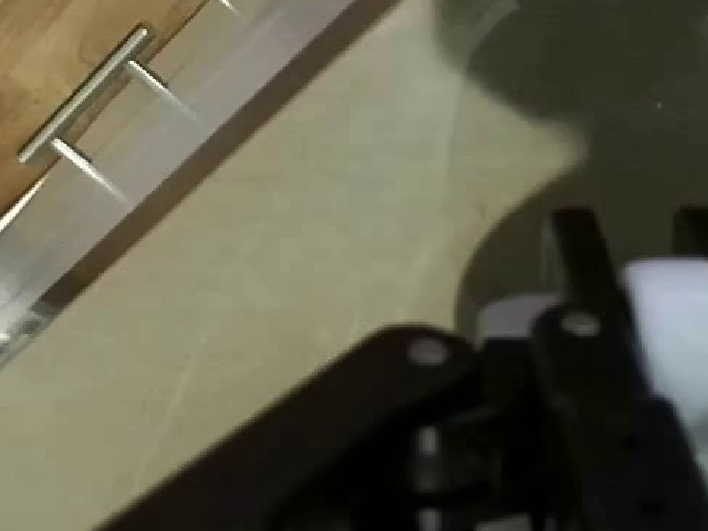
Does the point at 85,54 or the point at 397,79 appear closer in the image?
the point at 397,79

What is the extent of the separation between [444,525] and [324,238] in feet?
0.366

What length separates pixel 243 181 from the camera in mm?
226

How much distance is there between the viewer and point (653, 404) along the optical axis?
102 millimetres

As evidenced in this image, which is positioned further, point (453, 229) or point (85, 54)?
point (85, 54)

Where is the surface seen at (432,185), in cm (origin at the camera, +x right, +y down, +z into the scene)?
(1.6, -1.6, 21.9)

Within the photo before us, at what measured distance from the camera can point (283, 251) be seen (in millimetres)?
234

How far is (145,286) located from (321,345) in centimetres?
4.2

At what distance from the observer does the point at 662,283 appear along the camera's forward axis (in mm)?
136

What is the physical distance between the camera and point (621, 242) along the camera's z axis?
219mm

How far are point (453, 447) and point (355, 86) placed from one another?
0.341ft

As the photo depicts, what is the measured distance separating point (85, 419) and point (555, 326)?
0.568 ft

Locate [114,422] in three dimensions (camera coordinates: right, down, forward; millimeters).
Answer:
(-58, 38, 271)

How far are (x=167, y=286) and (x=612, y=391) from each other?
152 millimetres

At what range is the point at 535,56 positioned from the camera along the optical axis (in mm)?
199

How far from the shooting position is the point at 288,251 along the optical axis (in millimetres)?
234

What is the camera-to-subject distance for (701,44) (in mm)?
192

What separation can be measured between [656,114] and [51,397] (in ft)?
0.524

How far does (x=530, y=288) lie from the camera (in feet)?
0.751

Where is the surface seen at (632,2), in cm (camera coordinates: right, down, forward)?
(5.1, -4.8, 19.0)
